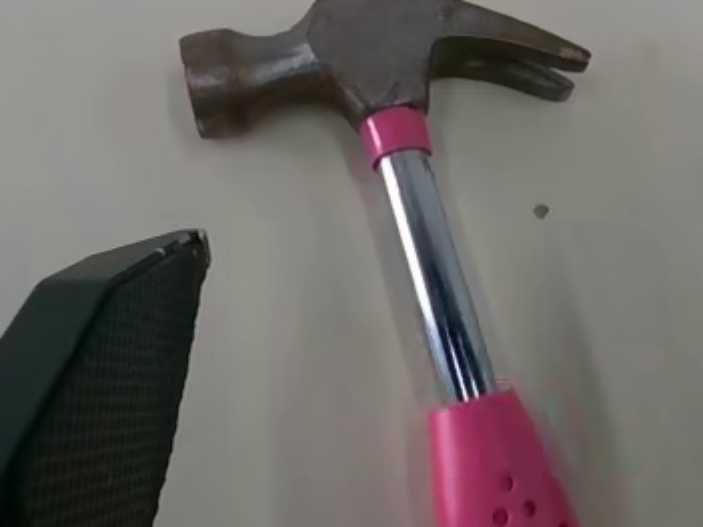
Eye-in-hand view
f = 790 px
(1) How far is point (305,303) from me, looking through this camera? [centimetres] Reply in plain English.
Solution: Seen from the camera, point (305,303) lies at a depth of 15.1 centimetres.
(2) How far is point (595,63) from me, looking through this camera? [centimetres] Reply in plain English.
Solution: Seen from the camera, point (595,63) lies at a depth of 16.4 centimetres.
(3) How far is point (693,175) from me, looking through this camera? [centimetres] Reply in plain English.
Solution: Seen from the camera, point (693,175) lies at a depth of 15.4 centimetres.
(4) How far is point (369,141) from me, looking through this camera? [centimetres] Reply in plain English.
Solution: Seen from the camera, point (369,141) lies at a depth of 14.9 centimetres.
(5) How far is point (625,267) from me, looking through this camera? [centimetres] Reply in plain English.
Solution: Seen from the camera, point (625,267) lies at a depth of 14.9 centimetres.
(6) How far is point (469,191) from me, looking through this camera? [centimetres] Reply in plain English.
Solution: Seen from the camera, point (469,191) lies at a depth of 15.6 centimetres.
